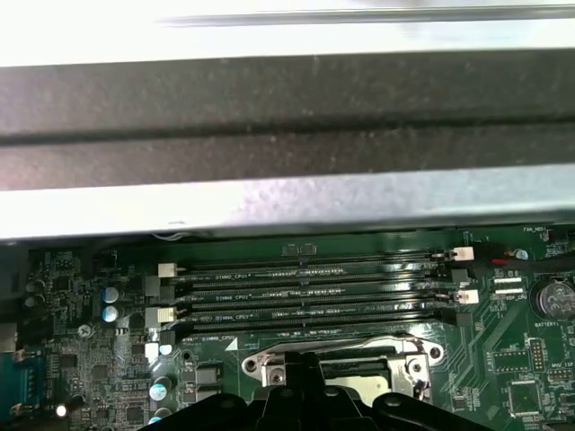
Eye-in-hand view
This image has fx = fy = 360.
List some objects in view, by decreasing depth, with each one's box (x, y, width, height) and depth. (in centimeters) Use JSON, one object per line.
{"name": "gray metal bar", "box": [156, 4, 419, 23], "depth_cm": 23.0}
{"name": "green computer motherboard", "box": [0, 225, 575, 206], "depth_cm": 17.8}
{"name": "silver cylindrical capacitor", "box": [25, 279, 21, 15], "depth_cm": 17.6}
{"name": "black memory slot", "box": [164, 310, 276, 29], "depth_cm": 17.3}
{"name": "silver cylindrical capacitor", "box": [24, 296, 13, 12], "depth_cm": 17.3}
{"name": "silver cylindrical capacitor", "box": [102, 286, 22, 18], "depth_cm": 17.2}
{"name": "silver cylindrical capacitor", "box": [102, 305, 23, 17], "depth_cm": 17.1}
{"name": "silver cylindrical capacitor", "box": [154, 408, 18, 10], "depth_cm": 17.0}
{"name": "silver cylindrical capacitor", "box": [149, 376, 23, 25], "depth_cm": 16.7}
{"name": "silver cylindrical capacitor", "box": [56, 395, 29, 23], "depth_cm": 16.1}
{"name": "gray metal bar", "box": [0, 164, 575, 76], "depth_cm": 3.9}

